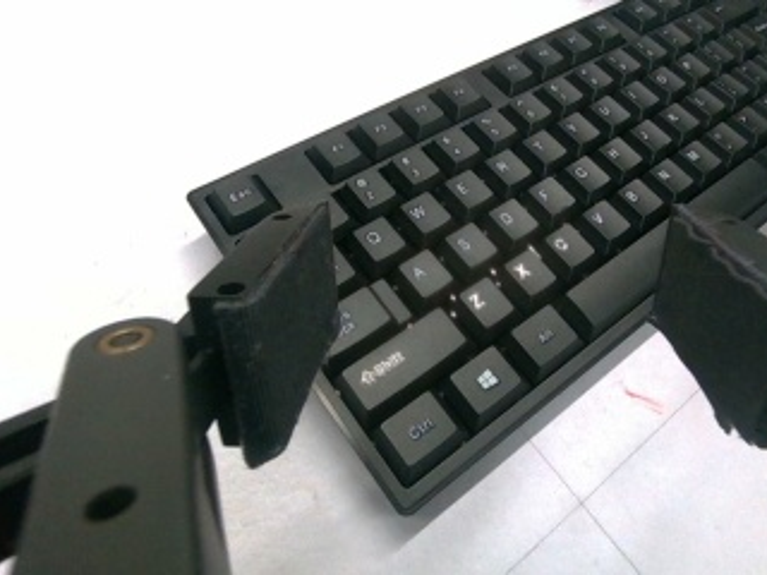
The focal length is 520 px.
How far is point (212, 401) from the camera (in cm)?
7.8
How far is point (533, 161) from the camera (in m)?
0.196
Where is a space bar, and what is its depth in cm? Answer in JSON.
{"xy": [595, 305], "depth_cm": 16.8}
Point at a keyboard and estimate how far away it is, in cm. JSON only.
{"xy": [499, 185], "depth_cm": 18.8}
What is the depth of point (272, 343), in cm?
8.2
